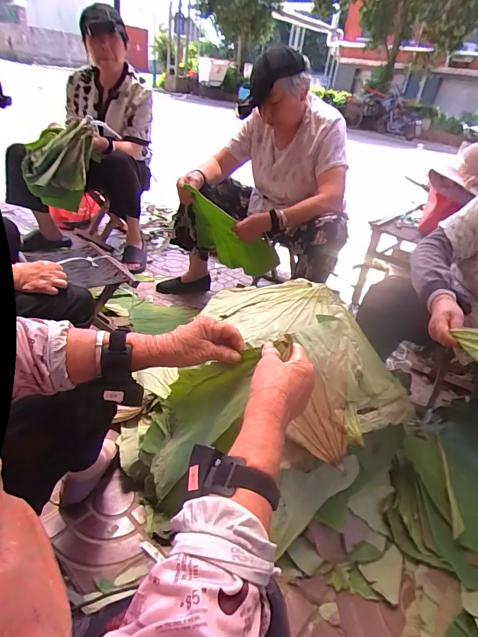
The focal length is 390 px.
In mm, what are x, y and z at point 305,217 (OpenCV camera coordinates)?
(214, -324, 1248)

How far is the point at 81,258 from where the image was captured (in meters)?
1.175

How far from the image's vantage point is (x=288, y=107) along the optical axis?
1227 mm

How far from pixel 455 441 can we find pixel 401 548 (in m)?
0.392

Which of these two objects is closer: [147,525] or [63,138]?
[147,525]

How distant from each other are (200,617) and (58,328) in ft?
1.123

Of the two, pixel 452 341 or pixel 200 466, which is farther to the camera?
pixel 452 341

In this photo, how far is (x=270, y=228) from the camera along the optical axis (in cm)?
127.8

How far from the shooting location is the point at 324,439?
2.597ft

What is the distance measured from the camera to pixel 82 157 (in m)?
1.298

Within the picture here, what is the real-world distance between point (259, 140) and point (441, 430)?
3.724ft

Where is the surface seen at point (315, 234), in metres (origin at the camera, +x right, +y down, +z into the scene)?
(0.242, -0.266, 1.232)

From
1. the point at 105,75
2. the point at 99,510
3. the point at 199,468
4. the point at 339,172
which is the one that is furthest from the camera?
the point at 105,75

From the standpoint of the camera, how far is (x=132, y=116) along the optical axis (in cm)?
167.1

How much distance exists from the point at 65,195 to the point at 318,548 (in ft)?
4.278

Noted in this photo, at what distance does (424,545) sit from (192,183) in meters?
1.150

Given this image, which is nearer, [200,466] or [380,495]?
[200,466]

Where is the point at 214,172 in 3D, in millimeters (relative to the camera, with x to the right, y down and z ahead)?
(-95, -562, 1492)

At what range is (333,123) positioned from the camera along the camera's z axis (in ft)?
4.077

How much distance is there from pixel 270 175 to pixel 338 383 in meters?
0.892

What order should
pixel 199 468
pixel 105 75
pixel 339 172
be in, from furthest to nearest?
1. pixel 105 75
2. pixel 339 172
3. pixel 199 468

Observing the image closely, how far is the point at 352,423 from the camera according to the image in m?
0.817

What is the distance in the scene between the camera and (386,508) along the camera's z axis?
88.7 centimetres
